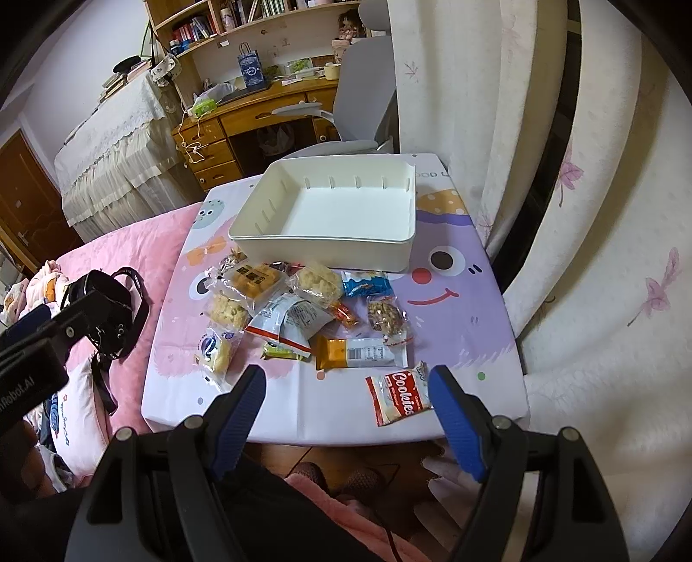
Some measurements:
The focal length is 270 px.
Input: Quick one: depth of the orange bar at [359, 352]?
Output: The depth is 359mm.
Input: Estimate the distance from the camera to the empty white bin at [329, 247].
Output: Somewhere near 402mm.
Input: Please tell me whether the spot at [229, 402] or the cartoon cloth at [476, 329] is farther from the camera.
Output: That would be the cartoon cloth at [476, 329].
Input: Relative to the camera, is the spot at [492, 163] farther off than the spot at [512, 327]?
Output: Nope
